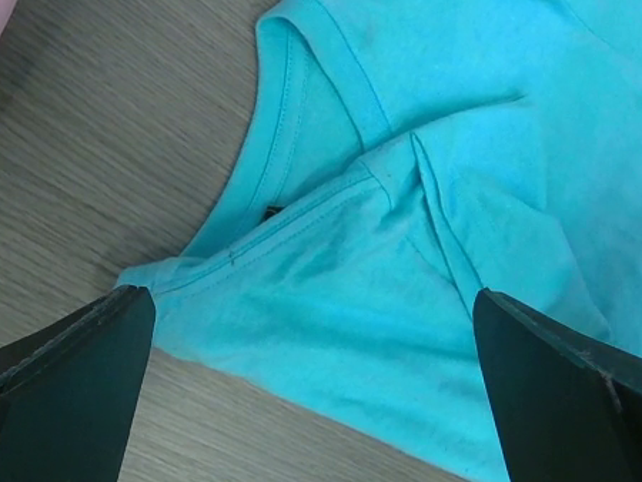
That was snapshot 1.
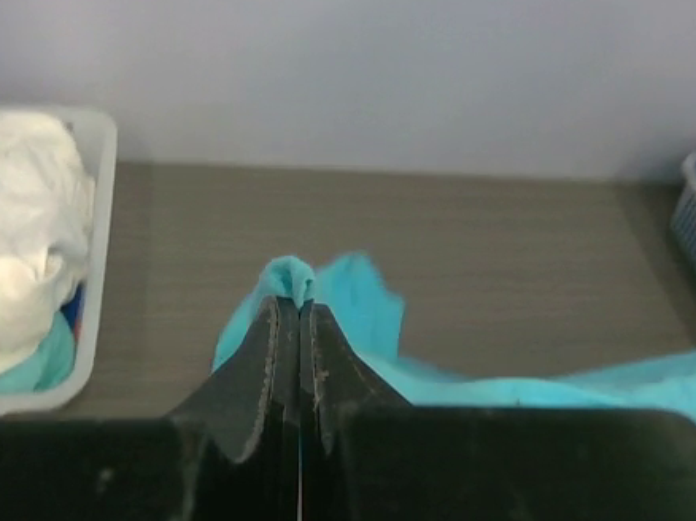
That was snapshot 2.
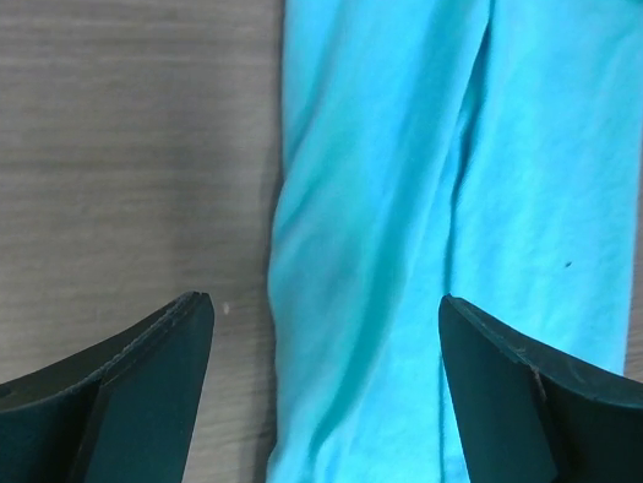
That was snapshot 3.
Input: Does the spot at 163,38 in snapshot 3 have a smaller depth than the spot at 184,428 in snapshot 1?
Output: Yes
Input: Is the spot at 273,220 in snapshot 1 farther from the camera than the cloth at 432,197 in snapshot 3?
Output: Yes
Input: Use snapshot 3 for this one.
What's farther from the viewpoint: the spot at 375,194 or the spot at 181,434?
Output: The spot at 375,194
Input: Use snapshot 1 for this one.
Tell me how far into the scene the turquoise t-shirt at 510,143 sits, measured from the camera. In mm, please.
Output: 288 millimeters
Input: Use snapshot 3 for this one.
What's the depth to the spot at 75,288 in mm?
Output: 168 millimeters
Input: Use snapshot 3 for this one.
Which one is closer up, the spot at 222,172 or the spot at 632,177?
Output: The spot at 222,172
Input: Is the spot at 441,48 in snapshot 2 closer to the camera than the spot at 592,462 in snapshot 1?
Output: No
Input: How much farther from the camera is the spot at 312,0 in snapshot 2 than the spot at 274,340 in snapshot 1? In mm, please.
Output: 387 millimeters
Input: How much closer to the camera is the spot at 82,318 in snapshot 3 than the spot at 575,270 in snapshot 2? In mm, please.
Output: 635 millimeters
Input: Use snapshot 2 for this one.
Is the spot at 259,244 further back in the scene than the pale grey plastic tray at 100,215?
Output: Yes
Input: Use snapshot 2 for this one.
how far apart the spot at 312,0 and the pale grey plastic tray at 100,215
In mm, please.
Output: 303 millimeters
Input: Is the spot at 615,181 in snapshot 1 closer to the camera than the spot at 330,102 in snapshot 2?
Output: Yes
